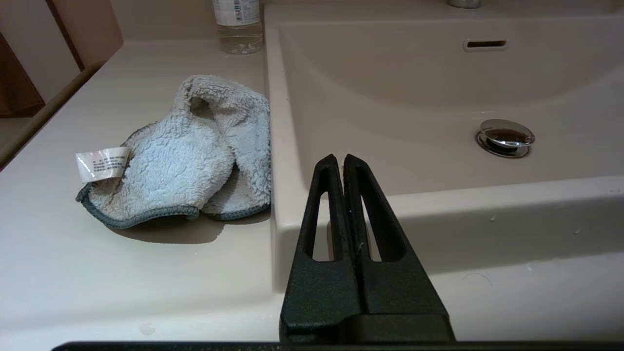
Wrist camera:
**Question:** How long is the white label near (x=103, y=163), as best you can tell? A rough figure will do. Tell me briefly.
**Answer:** Roughly 0.03 m at its longest.

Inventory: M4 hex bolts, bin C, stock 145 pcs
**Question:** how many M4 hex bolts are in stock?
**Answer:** There are 145 pcs in stock.

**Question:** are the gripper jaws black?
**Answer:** Yes, they're black.

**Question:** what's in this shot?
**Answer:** A gripper over the edge of a white sink, with a crumpled fluffy cloth and a clear bottle on the counter to the left.

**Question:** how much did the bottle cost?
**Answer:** I can't tell the bottle's price from the photo.

